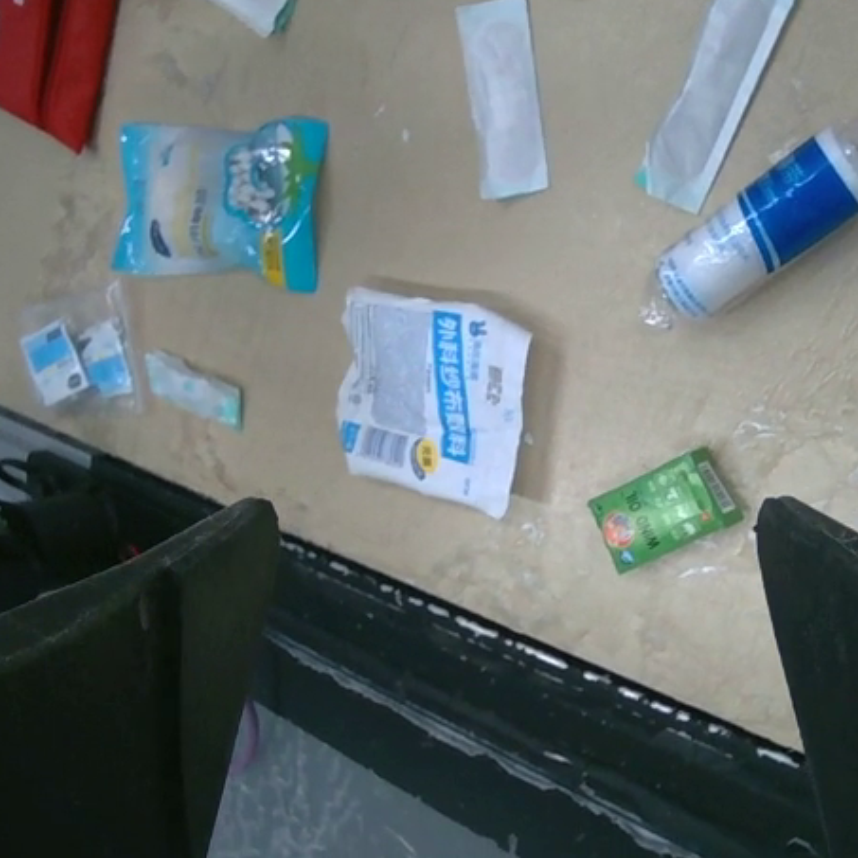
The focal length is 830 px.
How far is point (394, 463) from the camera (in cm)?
41.2
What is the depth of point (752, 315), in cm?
33.1
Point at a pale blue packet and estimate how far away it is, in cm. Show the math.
Pixel: (222, 182)
Edges: (215, 271), (225, 131)
Apparent size = sqrt((225 - 215)^2 + (271 - 131)^2) = 140 px
True size: about 7.9 cm
Depth = focal length * true size / apparent size = 830 * 7.9 / 140 = 46.8 cm
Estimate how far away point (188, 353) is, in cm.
52.1
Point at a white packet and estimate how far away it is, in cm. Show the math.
Pixel: (429, 404)
Edges: (416, 489), (443, 301)
Apparent size = sqrt((443 - 416)^2 + (489 - 301)^2) = 190 px
True size: about 9.2 cm
Depth = focal length * true size / apparent size = 830 * 9.2 / 190 = 40.2 cm
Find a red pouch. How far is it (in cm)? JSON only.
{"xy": [50, 16], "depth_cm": 51.5}
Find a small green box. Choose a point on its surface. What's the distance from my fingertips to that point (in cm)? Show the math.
Where the fingertips would meet: pixel (515, 512), depth: about 15.0 cm
Small green box: pixel (667, 508), depth: about 33.9 cm
Forward = object depth - fingertip depth = 33.9 - 15.0 = 18.9 cm
Right of the fingertips: about 6.0 cm
Down from the fingertips: about 1.8 cm
Total distance = sqrt(forward^2 + right^2 + down^2) = sqrt(18.9^2 + 6.0^2 + 1.8^2) = 19.9 cm
